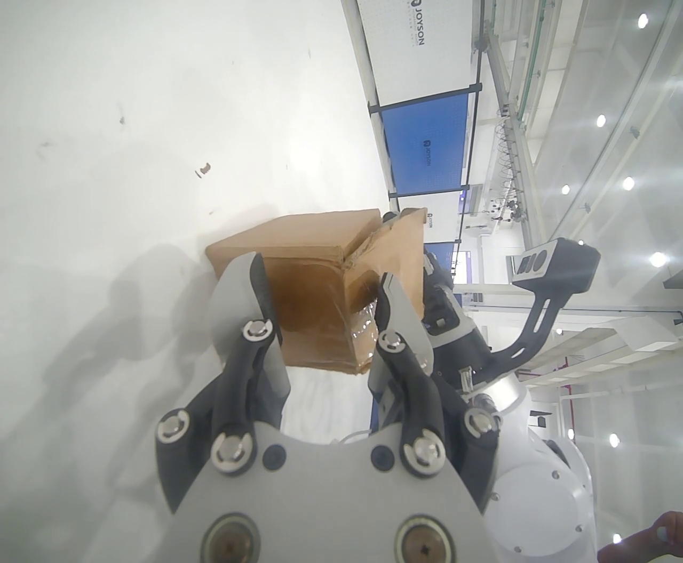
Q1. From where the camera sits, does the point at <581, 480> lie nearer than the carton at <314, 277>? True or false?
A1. False

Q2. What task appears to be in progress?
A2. The robot appears to be grasping or handling a cardboard box.

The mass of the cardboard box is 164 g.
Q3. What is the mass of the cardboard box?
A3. The mass of the cardboard box is 164 g.

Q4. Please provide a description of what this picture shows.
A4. A two-fingered robotic gripper is positioned around a worn brown cardboard box against a white surface, with another robotic arm, blue and white panels, and a brightly lit indoor facility visible beyond it.

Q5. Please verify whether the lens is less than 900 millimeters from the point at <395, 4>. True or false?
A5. False

